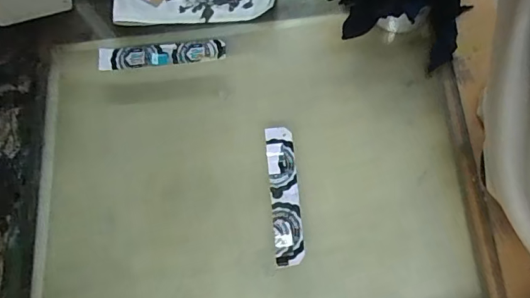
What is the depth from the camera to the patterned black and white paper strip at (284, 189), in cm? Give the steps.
Edges: (279, 126), (291, 266)
Real size across the line of sight ≈ 16.0 cm
Apparent size = sqrt((291 - 279)^2 + (266 - 126)^2) = 141 px
Focal length ≈ 450 px
Distance from the camera = focal length * real size / apparent size = 450 * 16.0 / 141 = 51.1 cm
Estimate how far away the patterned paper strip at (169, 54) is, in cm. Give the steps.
Edges: (98, 59), (225, 49)
Real size across the line of sight ≈ 16.3 cm
Apparent size = sqrt((225 - 98)^2 + (59 - 49)^2) = 127 px
Distance from the camera = focal length * real size / apparent size = 450 * 16.3 / 127 = 57.8 cm
